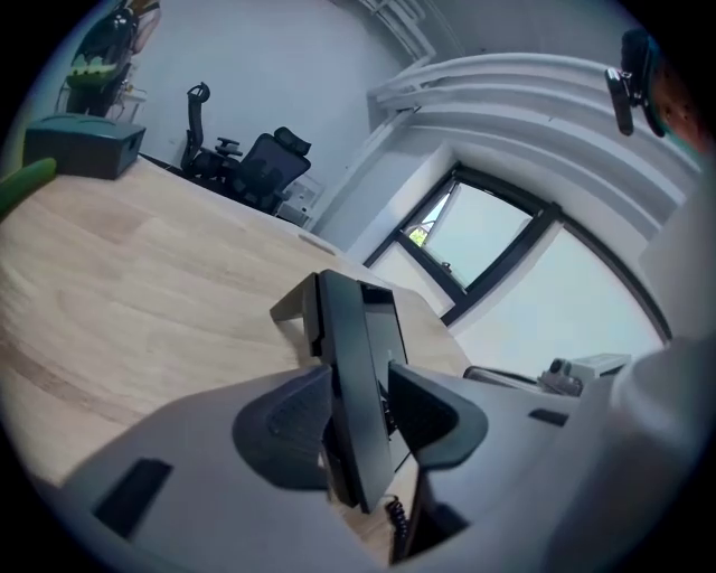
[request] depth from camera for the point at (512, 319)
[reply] 30.8 in
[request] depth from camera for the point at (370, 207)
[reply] 56.5 in
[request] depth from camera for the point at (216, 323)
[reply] 5.1 in
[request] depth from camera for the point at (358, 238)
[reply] 56.2 in
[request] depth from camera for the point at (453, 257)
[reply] 53.0 in
